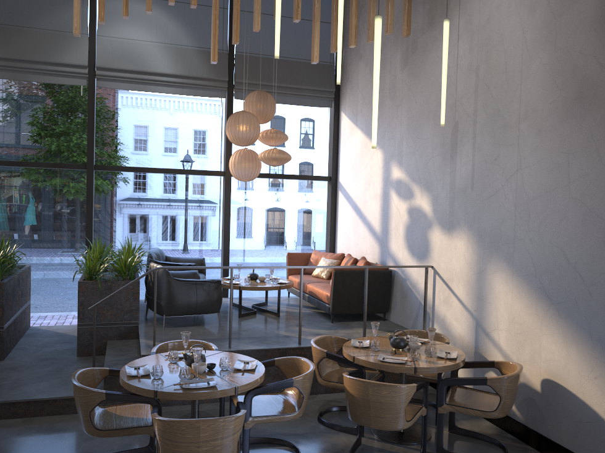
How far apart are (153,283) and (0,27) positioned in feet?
14.4

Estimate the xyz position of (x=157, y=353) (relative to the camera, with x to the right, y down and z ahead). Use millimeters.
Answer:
(-1301, 1137, 4903)

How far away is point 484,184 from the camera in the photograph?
18.0 ft

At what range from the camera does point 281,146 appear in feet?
87.4

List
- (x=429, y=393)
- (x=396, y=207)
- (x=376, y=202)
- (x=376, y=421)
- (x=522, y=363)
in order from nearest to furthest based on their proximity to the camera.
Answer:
(x=376, y=421), (x=522, y=363), (x=429, y=393), (x=396, y=207), (x=376, y=202)

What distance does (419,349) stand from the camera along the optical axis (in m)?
4.96

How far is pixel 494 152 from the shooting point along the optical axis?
17.6 feet

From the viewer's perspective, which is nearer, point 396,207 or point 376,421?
point 376,421

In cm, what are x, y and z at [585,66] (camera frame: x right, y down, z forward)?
(222, -125, 431)

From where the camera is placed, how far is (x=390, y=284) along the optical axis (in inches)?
286

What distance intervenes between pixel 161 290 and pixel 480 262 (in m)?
3.61

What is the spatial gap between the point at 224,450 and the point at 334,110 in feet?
22.6

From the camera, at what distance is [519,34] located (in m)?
5.04

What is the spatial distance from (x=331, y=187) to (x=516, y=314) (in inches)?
188

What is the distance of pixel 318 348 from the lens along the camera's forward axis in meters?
5.06

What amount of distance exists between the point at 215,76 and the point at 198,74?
0.91ft

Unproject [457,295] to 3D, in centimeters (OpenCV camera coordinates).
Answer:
(167, 75, 590)

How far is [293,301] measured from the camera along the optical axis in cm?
867

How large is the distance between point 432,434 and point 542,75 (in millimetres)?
3332

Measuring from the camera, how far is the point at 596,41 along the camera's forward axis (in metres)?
4.21

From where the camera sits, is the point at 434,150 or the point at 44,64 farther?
the point at 44,64

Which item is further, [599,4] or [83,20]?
[83,20]

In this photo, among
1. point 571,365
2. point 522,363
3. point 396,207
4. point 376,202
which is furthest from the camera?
point 376,202
